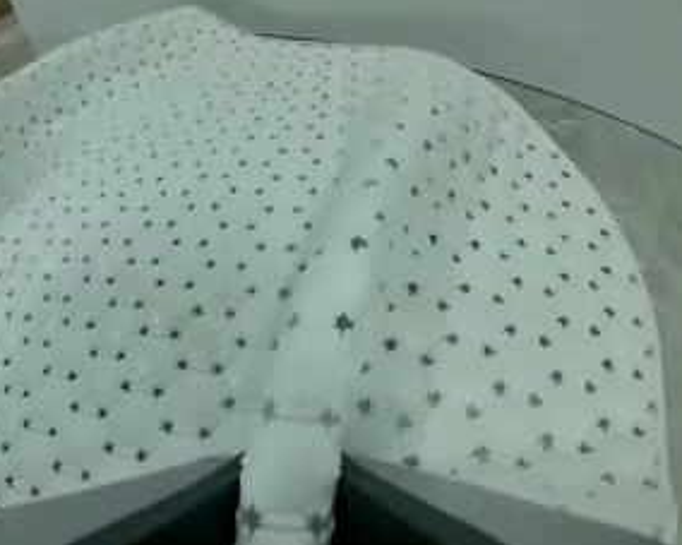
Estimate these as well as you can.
the surface at [133, 8] depth from viewpoint (mm): 366
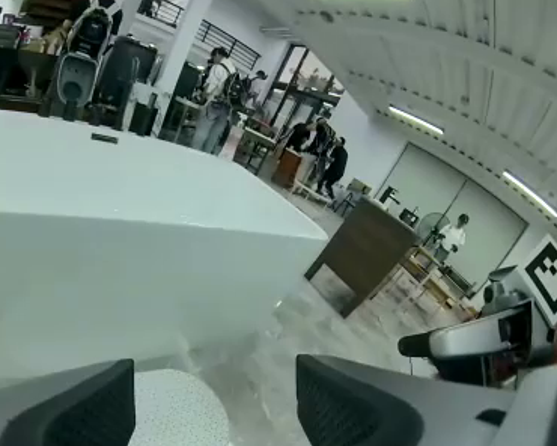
the mat @ [178, 437] depth from viewpoint (mm): 449
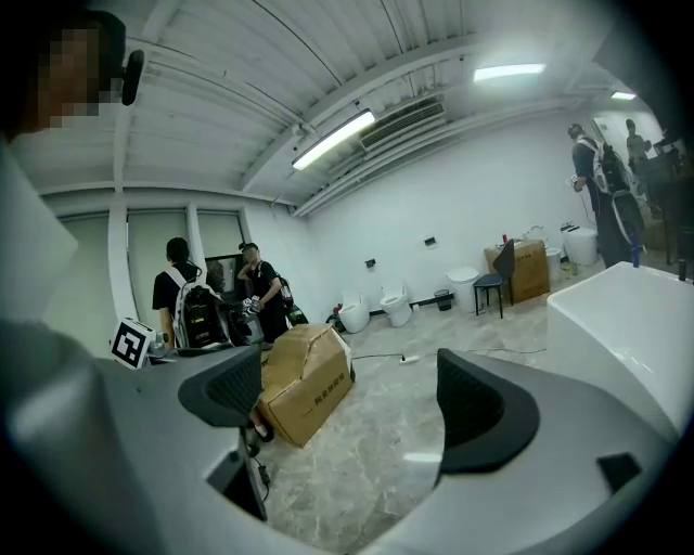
the cardboard box @ [306, 381] depth from viewpoint (mm): 991
